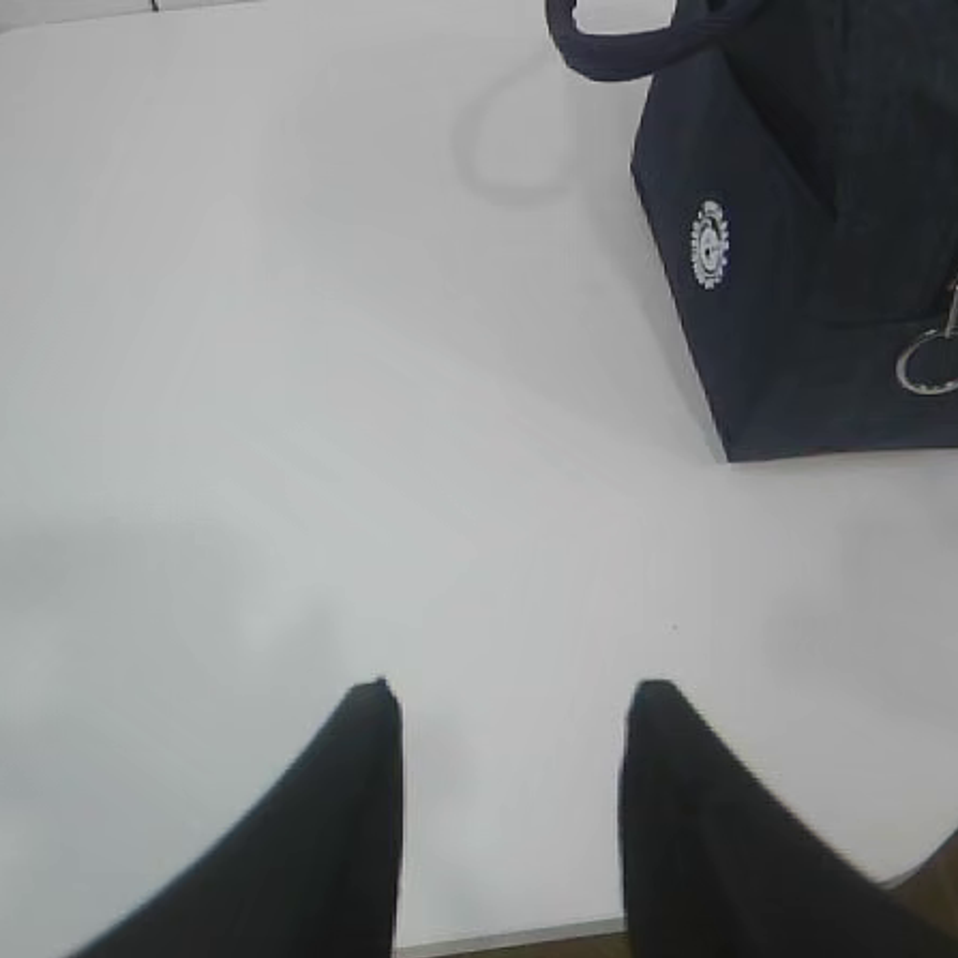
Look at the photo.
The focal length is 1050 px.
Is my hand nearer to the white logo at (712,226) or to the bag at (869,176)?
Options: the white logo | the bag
the bag
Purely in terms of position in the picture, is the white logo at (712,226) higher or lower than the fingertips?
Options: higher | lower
higher
